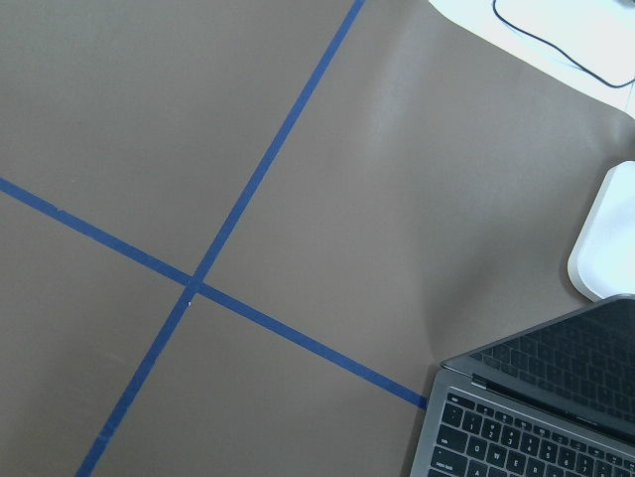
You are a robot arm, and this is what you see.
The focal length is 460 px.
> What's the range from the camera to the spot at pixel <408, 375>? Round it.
0.42 m.
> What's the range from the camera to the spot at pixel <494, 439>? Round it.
0.41 m.
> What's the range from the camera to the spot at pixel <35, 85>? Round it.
0.43 m.
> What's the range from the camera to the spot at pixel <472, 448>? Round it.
0.40 m.
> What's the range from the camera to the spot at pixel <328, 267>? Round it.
0.43 m.
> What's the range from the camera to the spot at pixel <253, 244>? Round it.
0.42 m.
